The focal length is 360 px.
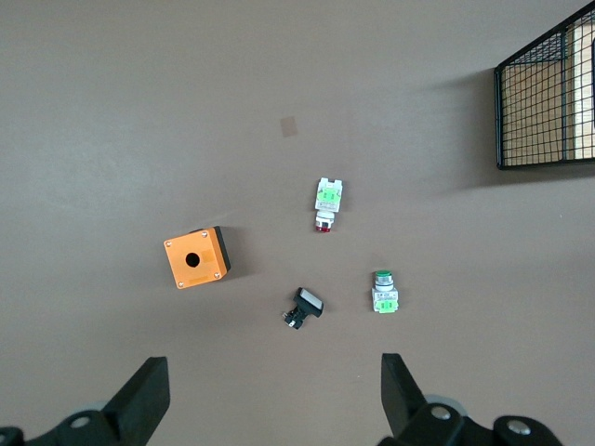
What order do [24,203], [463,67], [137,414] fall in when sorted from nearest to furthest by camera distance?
[137,414], [463,67], [24,203]

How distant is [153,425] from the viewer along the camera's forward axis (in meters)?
0.14

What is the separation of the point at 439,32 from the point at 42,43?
62.1cm

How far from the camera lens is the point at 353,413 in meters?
0.62

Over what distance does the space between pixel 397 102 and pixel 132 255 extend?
19.62 inches

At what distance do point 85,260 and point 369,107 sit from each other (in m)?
0.54

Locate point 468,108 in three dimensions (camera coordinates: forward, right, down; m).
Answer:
(0.553, 0.259, -0.184)

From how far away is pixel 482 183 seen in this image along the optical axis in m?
0.57

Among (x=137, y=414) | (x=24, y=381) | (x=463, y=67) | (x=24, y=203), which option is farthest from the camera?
(x=24, y=381)

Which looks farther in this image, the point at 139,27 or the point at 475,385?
the point at 475,385

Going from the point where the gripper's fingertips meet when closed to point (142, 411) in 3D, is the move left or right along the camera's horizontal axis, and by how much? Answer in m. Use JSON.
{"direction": "left", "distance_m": 0.045}

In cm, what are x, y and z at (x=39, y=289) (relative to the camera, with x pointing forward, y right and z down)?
(61.7, -45.1, 10.8)

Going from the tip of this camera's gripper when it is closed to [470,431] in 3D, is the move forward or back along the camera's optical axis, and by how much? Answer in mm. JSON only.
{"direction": "back", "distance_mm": 63}

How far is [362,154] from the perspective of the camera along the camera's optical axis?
1.867ft

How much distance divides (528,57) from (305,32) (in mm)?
328

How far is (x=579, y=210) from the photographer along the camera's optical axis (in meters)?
0.56

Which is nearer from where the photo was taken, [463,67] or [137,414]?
[137,414]

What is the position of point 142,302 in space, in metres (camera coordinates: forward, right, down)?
(0.613, -0.270, 0.129)

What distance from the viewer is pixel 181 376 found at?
62.7 centimetres

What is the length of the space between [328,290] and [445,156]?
0.28m

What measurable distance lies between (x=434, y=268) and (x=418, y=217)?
87 millimetres

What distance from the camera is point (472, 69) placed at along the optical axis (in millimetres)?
546

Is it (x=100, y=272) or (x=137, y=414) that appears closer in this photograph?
(x=137, y=414)

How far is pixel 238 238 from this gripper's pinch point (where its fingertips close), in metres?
0.44

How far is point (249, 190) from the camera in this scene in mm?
583

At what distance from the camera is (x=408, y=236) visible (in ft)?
1.91

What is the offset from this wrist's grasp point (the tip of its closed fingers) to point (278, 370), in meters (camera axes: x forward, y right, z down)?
(0.454, -0.027, 0.184)
